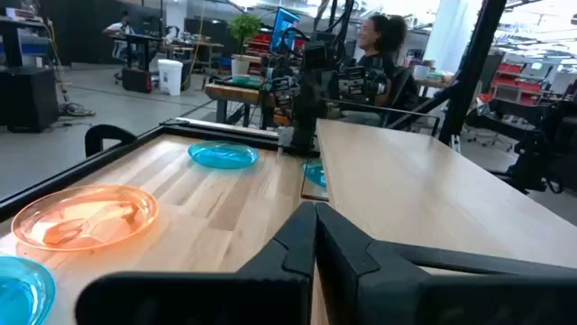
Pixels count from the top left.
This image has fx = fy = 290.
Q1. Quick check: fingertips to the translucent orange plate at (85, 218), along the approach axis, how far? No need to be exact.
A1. 25 cm.

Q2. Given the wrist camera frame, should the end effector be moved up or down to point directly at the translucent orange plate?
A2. Down.

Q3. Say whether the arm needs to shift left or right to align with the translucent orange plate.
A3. Left.

